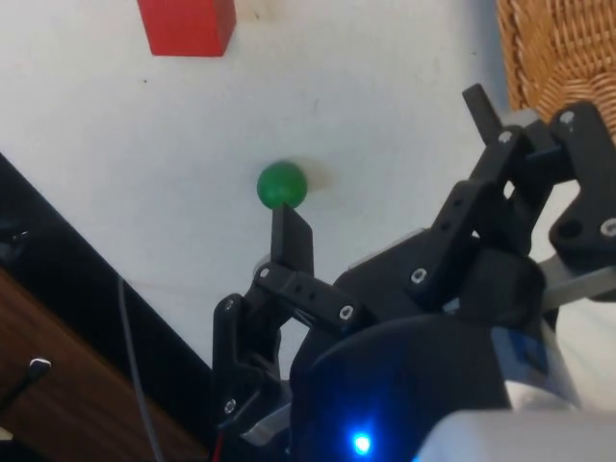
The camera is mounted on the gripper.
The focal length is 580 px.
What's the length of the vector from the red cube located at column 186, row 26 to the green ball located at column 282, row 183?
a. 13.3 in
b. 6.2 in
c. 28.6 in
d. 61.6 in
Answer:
b
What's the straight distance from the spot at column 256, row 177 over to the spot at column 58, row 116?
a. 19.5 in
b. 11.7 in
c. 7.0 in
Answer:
c
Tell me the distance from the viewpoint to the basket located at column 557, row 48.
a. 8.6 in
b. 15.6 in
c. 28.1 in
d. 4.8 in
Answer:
b
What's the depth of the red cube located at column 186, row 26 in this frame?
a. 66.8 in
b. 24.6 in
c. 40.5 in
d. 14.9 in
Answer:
d
